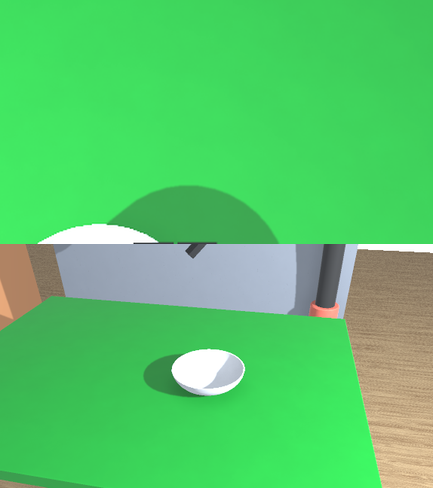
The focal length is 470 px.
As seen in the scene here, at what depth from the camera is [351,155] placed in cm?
46.7

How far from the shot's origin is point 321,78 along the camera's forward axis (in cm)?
50.0

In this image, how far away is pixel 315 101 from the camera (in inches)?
19.20

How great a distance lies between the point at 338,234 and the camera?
0.430 meters

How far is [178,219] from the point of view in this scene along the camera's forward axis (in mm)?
416

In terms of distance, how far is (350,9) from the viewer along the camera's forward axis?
1.785ft
